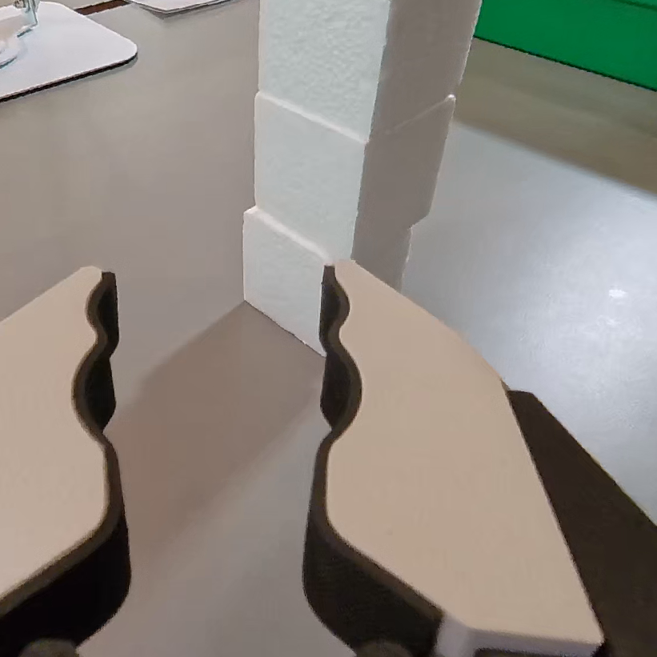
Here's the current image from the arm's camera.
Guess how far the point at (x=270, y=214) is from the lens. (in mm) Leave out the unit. 248
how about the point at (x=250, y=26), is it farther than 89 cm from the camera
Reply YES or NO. NO
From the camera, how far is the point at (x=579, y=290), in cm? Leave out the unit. 31.8
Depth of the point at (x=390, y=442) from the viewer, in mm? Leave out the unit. 86
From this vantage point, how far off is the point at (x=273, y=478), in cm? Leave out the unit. 22.4
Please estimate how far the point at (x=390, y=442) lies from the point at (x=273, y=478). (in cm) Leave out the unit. 14.6
